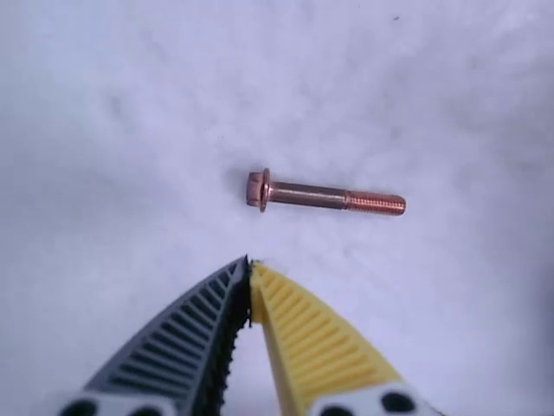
- Which is farther out, pixel (x=94, y=192) or pixel (x=227, y=29)?
- pixel (x=94, y=192)
- Tell me the distance from the viewpoint to pixel (x=455, y=279). Measure in centimetres.
- 20.5 centimetres
- What distance is pixel (x=101, y=399) from the camera at in centimetres?
- 7.4 centimetres
- Could you tell me how far apart pixel (x=455, y=279) and pixel (x=101, y=399) really are in centimetres?
- 18.2 centimetres
- Given 39 centimetres, is pixel (x=520, y=106) nearer the camera than that?
- yes
- Estimate how far from the lens pixel (x=278, y=161) is. Measure in centimetres.
- 18.5 centimetres
- Please compute the straight-line distance between pixel (x=227, y=29) and pixel (x=278, y=161). Measure in centimetres.
- 6.0 centimetres
